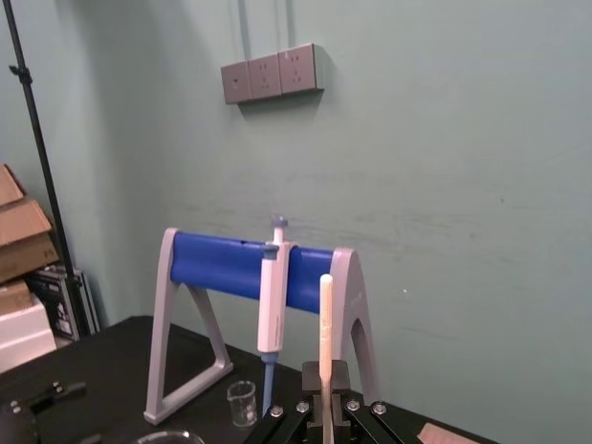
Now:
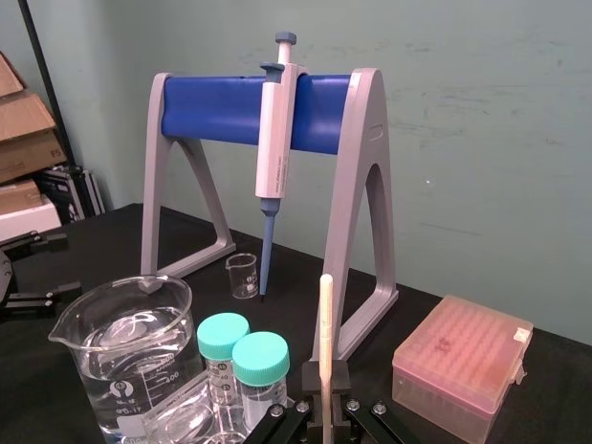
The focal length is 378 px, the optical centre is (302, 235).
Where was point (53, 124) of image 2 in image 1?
[49, 227]
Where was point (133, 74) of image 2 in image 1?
[131, 186]
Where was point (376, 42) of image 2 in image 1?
[350, 174]
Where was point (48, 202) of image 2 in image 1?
[37, 302]
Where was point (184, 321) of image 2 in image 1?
out of view
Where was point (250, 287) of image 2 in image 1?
[249, 415]
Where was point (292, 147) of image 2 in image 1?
[287, 305]
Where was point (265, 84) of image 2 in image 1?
[264, 261]
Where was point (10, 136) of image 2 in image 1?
[7, 241]
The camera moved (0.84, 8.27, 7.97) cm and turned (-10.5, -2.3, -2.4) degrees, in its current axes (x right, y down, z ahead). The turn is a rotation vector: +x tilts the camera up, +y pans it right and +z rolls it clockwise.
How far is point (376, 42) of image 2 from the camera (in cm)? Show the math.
Same point in image 1: (350, 174)
Lens distortion: small
Corrected for the turn = (350, 174) rotated by (10.5, 2.3, 2.4) degrees = (372, 102)
Shift in y = 102 - 42 = 60 px
Pixels from centre = 102 - 235 = -133 px
Depth = (focal length × move down - pixels from centre × move ahead) / shift = (378 × 8.27 - (-133) × 7.97) / 60 = (3126.06 - (-1060.01)) / 60 = 4186.07 / 60 = 69.8 cm
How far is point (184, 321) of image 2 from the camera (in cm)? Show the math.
Same point in image 1: out of view, so can't triangulate
Estimated depth ≈ 27.8 cm
